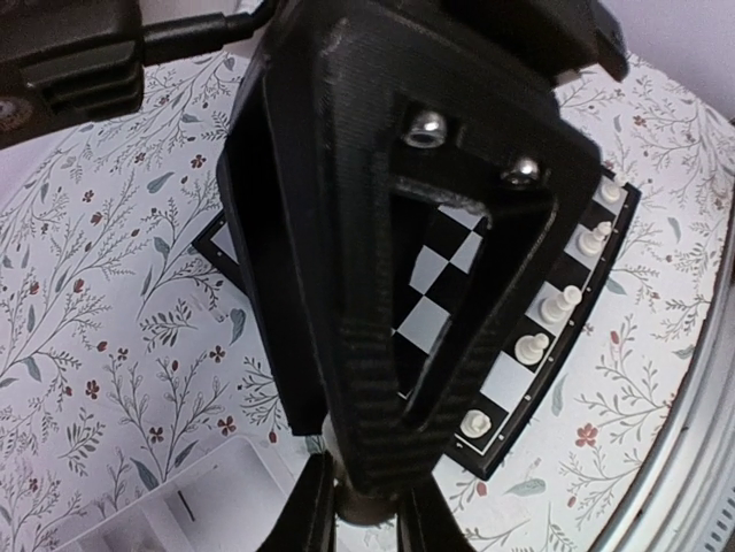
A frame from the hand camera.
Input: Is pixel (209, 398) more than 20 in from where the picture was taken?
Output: nope
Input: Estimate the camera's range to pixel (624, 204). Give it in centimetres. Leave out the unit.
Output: 28.6
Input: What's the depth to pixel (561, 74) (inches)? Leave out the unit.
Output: 2.5
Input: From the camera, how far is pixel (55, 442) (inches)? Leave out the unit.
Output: 10.0
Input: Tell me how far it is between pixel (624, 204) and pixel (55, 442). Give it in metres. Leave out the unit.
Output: 0.547
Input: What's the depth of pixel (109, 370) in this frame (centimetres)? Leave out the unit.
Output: 27.7
